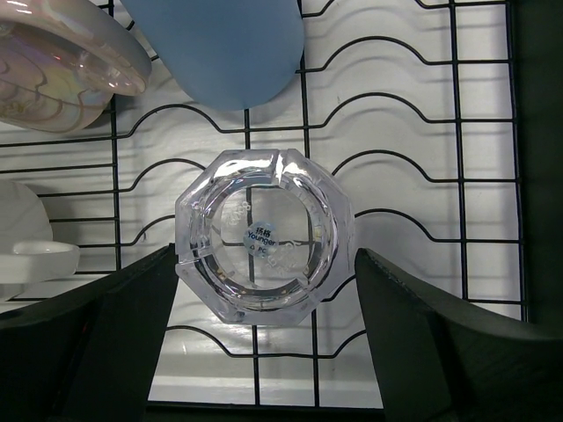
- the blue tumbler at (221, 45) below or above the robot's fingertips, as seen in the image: above
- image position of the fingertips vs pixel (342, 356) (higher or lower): higher
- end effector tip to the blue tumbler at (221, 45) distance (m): 0.093
